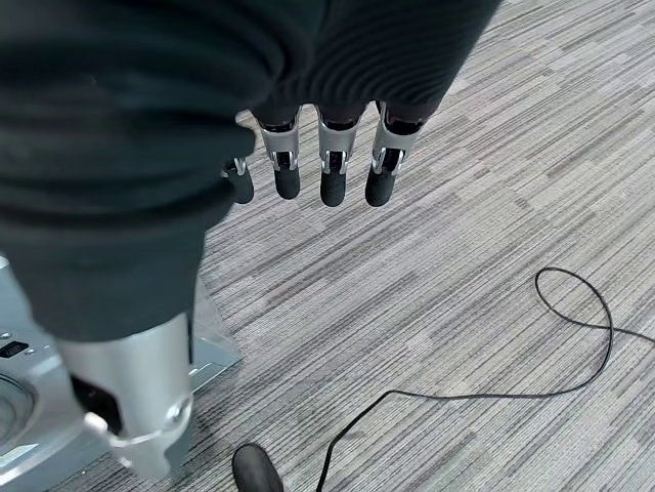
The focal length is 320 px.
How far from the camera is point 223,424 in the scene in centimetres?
56.4

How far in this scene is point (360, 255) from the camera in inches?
27.34

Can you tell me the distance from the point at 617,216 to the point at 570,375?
0.40 metres

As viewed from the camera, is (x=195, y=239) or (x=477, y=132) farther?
(x=477, y=132)

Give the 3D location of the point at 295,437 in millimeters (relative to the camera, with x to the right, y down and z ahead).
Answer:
(-30, 306, 558)

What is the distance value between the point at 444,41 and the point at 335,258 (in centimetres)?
62.0

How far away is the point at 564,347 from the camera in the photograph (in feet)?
2.02

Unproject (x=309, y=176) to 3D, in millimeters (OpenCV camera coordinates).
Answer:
(-7, -199, 774)

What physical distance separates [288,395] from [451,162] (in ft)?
2.15

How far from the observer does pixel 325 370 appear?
60.0cm

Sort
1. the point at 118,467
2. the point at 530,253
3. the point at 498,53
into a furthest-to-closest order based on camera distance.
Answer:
the point at 498,53, the point at 530,253, the point at 118,467

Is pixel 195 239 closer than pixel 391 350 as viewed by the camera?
Yes

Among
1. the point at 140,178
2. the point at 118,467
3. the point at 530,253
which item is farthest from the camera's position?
the point at 530,253

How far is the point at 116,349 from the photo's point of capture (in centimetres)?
6.2

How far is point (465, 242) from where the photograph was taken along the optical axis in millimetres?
710

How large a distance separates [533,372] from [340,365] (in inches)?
14.12

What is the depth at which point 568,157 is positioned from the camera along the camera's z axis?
0.81 metres

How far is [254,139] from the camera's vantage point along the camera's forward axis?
7.9cm

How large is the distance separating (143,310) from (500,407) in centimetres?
68.5

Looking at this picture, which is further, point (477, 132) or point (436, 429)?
point (477, 132)

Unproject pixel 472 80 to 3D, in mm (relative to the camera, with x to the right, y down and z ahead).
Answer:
(443, -497, 902)

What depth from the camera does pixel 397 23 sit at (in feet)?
0.21

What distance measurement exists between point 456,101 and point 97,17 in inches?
39.69
